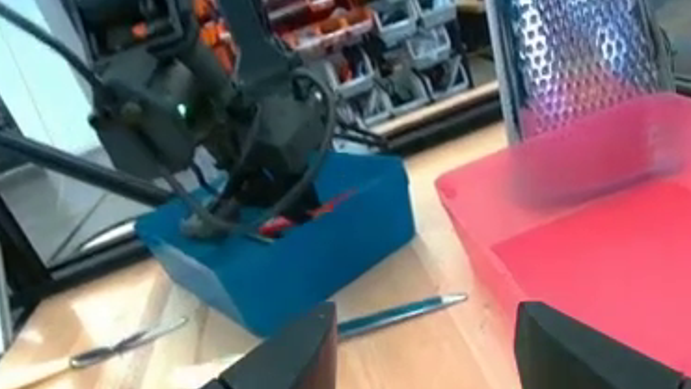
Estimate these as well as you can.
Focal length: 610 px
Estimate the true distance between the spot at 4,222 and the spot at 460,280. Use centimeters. Roughly 52.7 centimeters.
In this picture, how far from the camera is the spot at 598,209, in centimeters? Roughly 44.6 centimeters.
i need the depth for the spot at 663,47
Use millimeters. Roughly 452 millimeters.
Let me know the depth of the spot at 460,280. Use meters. Roughly 0.435 meters.
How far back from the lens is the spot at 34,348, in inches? Roughly 23.2 inches.
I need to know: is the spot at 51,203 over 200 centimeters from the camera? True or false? True.
